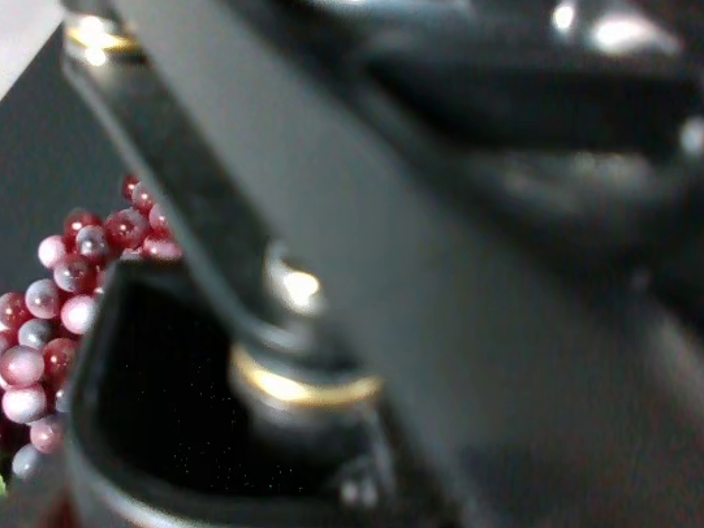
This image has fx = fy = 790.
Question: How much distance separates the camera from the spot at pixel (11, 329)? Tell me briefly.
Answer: The range from the camera to the spot at pixel (11, 329) is 36.7 centimetres.

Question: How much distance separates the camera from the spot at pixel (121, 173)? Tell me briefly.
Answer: The range from the camera to the spot at pixel (121, 173) is 43.7 centimetres.

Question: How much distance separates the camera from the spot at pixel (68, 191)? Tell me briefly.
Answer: The range from the camera to the spot at pixel (68, 191) is 44.0 centimetres.

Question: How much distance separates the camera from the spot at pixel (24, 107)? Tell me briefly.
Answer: The range from the camera to the spot at pixel (24, 107) is 46.5 centimetres.

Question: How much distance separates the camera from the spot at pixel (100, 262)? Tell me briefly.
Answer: The range from the camera to the spot at pixel (100, 262) is 36.8 centimetres.

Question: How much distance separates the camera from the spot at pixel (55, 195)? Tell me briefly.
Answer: The range from the camera to the spot at pixel (55, 195) is 44.1 centimetres.

